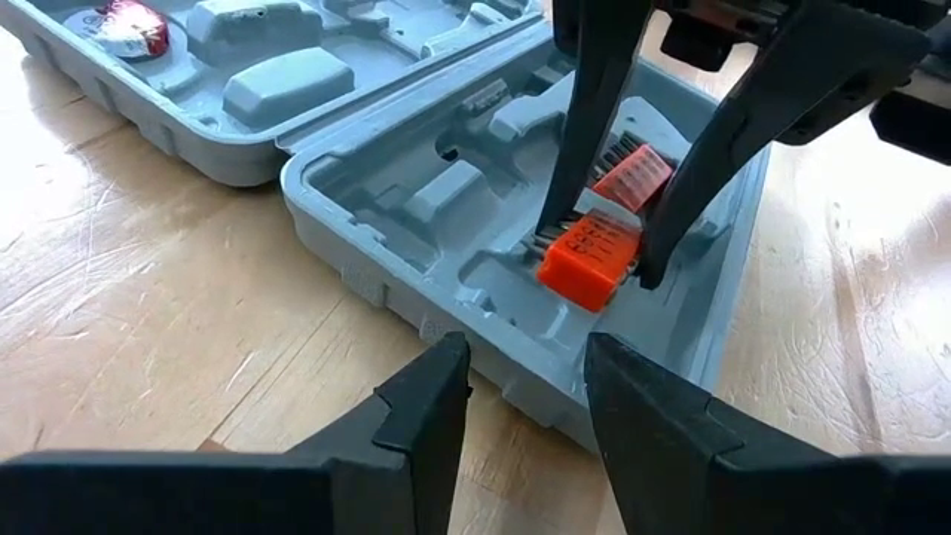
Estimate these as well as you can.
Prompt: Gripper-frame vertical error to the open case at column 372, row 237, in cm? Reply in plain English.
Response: About 2.1 centimetres up.

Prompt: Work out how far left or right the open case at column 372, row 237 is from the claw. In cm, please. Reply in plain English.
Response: That's 3.8 centimetres to the left.

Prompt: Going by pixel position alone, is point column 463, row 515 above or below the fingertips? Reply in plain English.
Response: Point column 463, row 515 appears below the fingertips in the photo.

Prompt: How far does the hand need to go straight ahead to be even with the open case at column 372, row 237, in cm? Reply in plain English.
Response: 2.4 centimetres.

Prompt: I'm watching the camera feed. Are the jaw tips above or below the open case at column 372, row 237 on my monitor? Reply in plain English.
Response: In the image, the jaw tips are below the open case at column 372, row 237.

